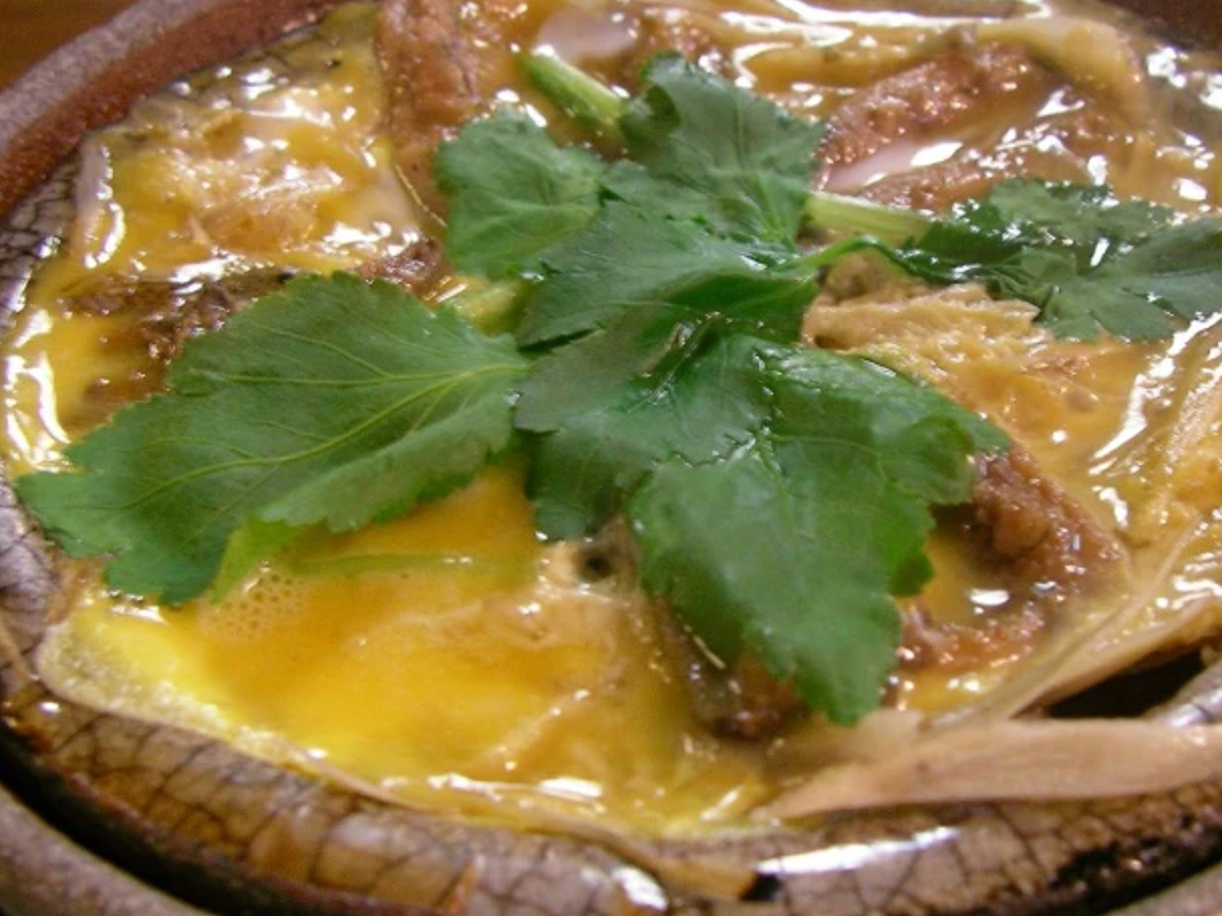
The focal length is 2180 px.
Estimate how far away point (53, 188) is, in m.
0.216
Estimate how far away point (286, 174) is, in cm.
21.8
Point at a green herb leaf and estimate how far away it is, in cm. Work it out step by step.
Location: (282, 435)
Edges: (53, 532), (512, 343)
Size in pixels = √((512 - 53)² + (532 - 343)²) = 496 px
Physical size ≈ 4.1 cm
Depth = focal length · physical size / size in pixels = 2180 · 4.1 / 496 = 18.0 cm
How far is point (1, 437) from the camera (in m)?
0.190
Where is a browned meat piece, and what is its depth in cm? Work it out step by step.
Location: (1013, 160)
Edges: (864, 198), (1116, 127)
Size in pixels = √((1116 - 864)² + (198 - 127)²) = 262 px
Physical size ≈ 2.6 cm
Depth = focal length · physical size / size in pixels = 2180 · 2.6 / 262 = 21.6 cm
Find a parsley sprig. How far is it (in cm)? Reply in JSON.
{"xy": [631, 379], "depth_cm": 18.2}
